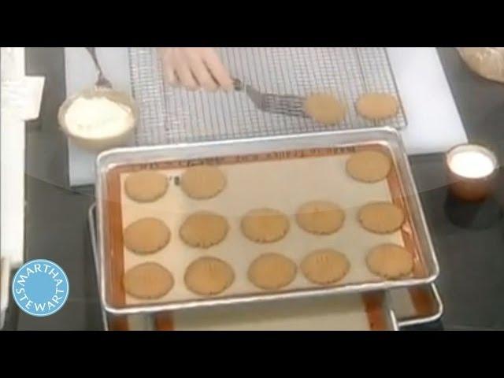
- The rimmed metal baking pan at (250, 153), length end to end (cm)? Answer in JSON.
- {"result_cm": 47.1}
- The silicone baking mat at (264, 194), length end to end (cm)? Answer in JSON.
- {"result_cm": 40.6}
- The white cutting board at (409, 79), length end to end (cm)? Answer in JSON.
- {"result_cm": 60.0}
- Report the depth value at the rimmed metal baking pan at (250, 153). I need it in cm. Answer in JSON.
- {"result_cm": 202.3}
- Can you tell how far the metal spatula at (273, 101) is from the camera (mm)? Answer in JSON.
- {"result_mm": 2003}
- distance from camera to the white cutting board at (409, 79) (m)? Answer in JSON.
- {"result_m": 2.125}
